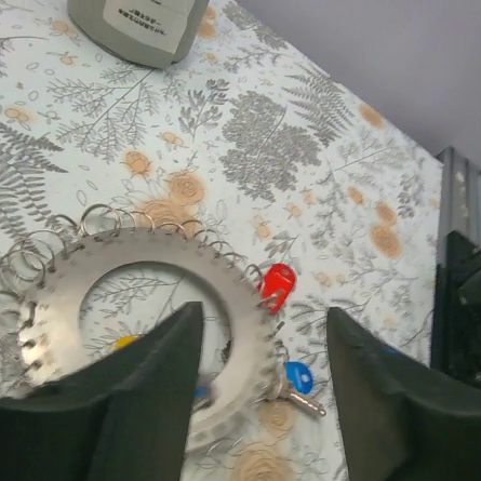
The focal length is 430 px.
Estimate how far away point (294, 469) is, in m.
0.24
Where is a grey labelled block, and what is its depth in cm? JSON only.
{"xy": [142, 21], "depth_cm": 33.4}
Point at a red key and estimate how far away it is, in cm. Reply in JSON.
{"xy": [278, 283], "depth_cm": 30.1}
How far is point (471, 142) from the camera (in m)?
0.60
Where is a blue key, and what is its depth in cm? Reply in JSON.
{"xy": [297, 377], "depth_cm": 27.2}
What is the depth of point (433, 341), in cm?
37.0
